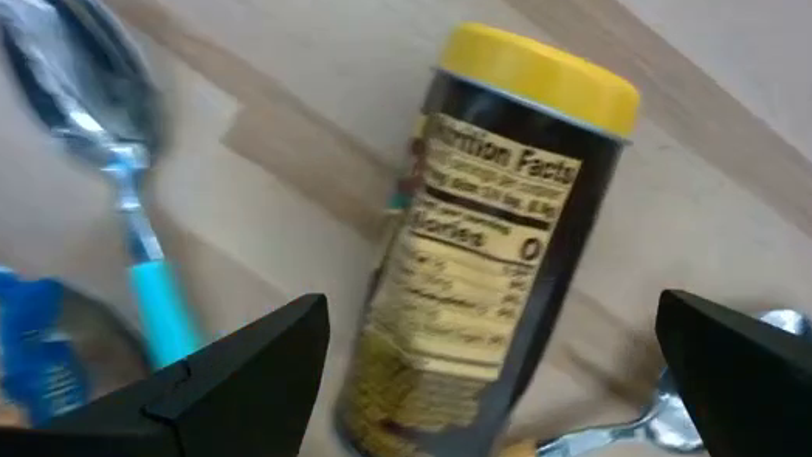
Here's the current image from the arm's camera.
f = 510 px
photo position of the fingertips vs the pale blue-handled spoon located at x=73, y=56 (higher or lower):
lower
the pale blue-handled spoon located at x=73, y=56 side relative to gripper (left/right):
left
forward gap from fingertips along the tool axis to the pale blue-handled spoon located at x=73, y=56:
4.9 cm
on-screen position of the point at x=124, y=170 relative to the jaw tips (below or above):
above
